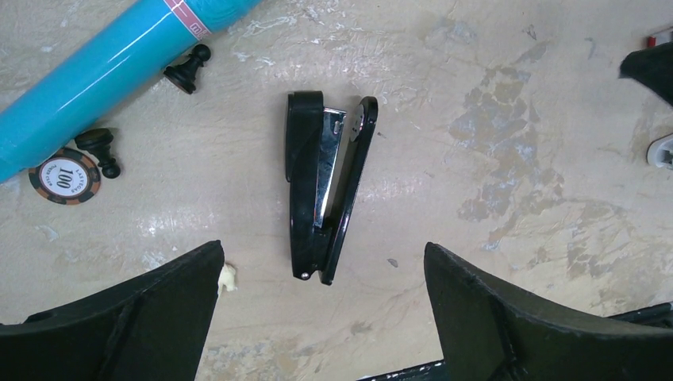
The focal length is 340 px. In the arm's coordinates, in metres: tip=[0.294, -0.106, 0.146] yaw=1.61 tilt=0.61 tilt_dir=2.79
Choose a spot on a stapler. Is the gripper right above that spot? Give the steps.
Stapler: at (321, 187)
Spot straight below the gripper: (290, 184)
Error right in the picture ~ 0.024 m
Error up in the picture ~ -0.004 m
Picture right, in the arm's axes = (cos(yaw), sin(yaw)) = (cos(1.61), sin(1.61)) = (-0.039, 0.999)
Picture up, in the arm's axes = (-sin(yaw), cos(yaw)) = (-0.999, -0.039)
Move = error right * picture right + error up * picture up = 0.024 * (-0.039, 0.999) + (-0.004) * (-0.999, -0.039) = (0.003, 0.024) m
Target = tip + move = (0.294, -0.106) + (0.003, 0.024) = (0.297, -0.082) m
Length of the move = sqrt(0.003**2 + 0.024**2) = 0.024 m
Lined up (within 0.02 m)? 0.024 >= 0.02, so no
